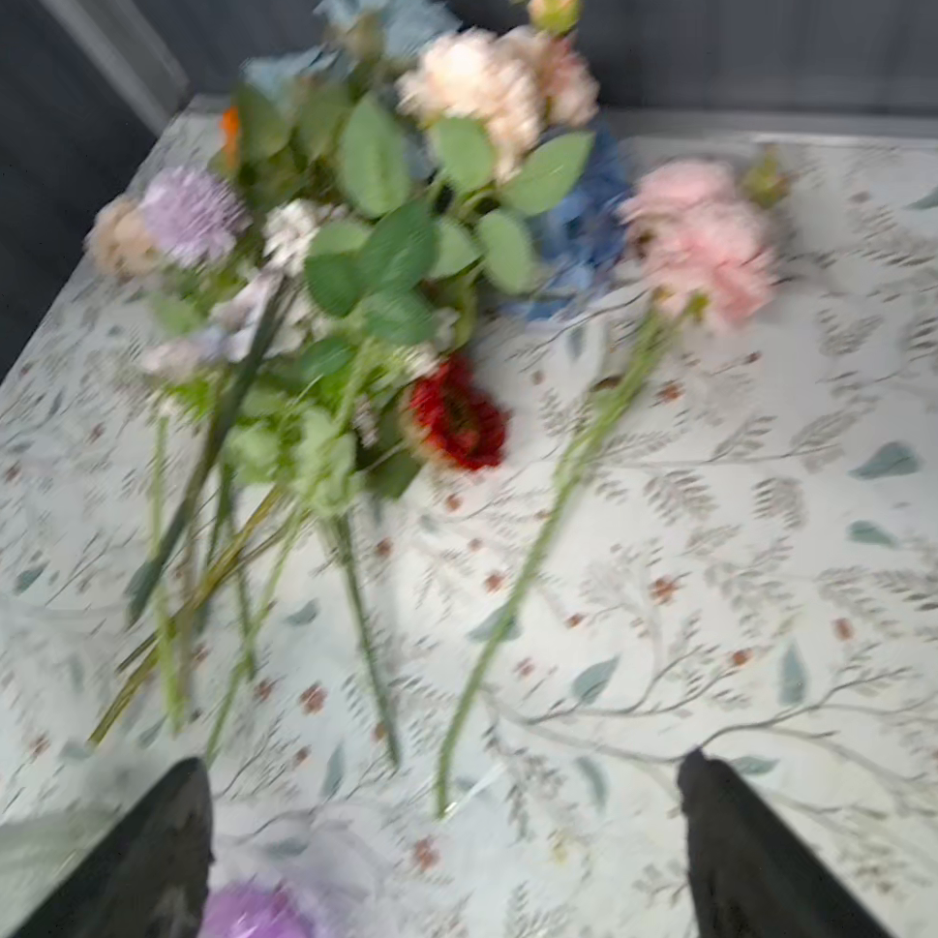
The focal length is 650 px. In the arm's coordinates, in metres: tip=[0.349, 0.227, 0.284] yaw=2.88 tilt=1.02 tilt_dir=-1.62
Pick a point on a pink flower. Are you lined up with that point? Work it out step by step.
Pink flower: pixel (701, 242)
Spot straight below the gripper: (625, 810)
Gap right in the picture ~ 0.083 m
Gap up in the picture ~ 0.251 m
Picture right, in the arm's axes = (cos(yaw), sin(yaw)) = (cos(2.88), sin(2.88)) = (-0.966, 0.259)
Picture up, in the arm's axes = (-sin(yaw), cos(yaw)) = (-0.259, -0.966)
Move = gap right * picture right + gap up * picture up = 0.083 * (-0.966, 0.259) + 0.251 * (-0.259, -0.966) = (-0.145, -0.221) m
Target = tip + move = (0.349, 0.227) + (-0.145, -0.221) = (0.204, 0.006) m
Length of the move = sqrt((-0.145)**2 + (-0.221)**2) = 0.264 m
Lined up (within 0.02 m)? 0.264 >= 0.02, so no
